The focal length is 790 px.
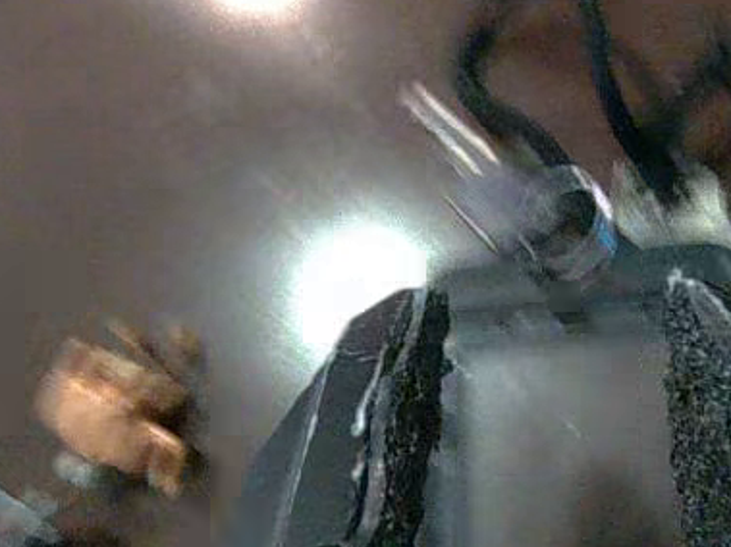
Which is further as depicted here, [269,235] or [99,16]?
[99,16]

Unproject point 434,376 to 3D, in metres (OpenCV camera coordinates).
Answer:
(0.009, 0.013, 0.103)

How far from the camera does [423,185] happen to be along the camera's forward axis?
0.562ft

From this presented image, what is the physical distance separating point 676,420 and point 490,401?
0.159 feet

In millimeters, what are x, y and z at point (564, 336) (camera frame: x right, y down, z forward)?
(37, 12, 144)

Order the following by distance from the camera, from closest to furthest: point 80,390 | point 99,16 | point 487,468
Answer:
point 487,468, point 80,390, point 99,16

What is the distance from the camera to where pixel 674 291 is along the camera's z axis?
10.3 centimetres

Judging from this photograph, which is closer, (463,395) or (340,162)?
(463,395)

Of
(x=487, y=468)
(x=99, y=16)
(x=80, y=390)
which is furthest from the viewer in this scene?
(x=99, y=16)

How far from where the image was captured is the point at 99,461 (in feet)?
0.566

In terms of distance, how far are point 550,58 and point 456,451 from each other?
0.089 m

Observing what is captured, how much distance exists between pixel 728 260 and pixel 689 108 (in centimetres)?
3.5

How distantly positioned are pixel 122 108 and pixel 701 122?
154mm

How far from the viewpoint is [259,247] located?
0.601ft

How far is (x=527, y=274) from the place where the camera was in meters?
0.152

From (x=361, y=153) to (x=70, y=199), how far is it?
8.3 cm

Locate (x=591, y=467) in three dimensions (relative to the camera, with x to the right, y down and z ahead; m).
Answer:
(0.039, 0.033, 0.134)

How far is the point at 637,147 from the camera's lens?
5.94 inches

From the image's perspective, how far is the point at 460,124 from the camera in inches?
6.88

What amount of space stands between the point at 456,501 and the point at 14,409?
4.19 inches

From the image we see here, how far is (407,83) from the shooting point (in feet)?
0.610

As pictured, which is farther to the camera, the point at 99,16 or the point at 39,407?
the point at 99,16

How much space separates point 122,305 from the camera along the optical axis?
0.627ft
